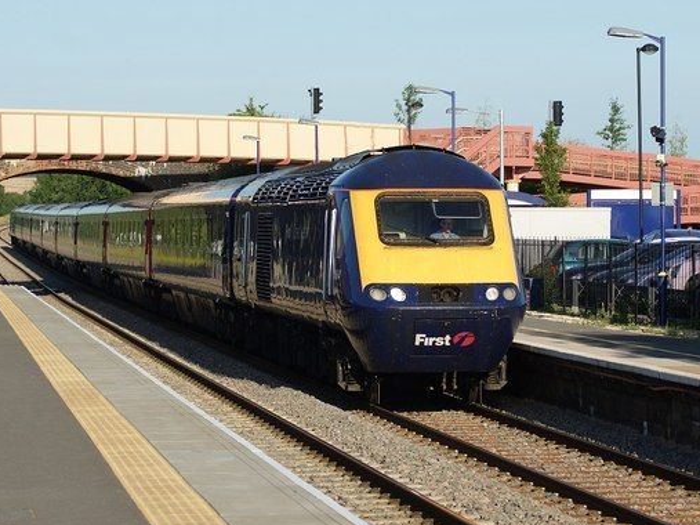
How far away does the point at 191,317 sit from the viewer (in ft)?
115

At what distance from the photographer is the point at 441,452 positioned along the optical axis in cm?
1683

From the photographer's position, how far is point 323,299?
20.5m

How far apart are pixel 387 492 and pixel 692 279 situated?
20679 millimetres

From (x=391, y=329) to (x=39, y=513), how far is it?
781 centimetres

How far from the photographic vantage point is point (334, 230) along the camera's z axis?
66.0ft

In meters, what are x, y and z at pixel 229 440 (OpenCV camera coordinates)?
(-1.23, 1.82, 16.17)

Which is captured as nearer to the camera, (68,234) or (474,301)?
(474,301)

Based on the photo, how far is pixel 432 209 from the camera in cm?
1994

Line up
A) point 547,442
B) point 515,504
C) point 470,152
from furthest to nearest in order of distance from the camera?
point 470,152 → point 547,442 → point 515,504

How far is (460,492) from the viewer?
14029mm

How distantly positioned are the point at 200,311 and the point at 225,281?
16.8 ft

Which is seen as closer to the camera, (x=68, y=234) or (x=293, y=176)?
(x=293, y=176)

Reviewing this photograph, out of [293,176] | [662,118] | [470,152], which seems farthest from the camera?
[470,152]

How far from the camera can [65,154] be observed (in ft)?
232

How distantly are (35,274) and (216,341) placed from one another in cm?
4779

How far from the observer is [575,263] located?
39.8 m

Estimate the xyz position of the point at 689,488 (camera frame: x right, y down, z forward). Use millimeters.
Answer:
(3090, 2054, 14354)

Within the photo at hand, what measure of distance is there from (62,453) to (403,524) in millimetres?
3974

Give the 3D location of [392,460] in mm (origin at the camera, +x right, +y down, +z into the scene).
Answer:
(434, 2008, 15989)

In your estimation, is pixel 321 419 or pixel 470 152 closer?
pixel 321 419

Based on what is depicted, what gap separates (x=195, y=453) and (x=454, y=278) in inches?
208

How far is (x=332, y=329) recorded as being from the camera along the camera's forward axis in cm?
2049
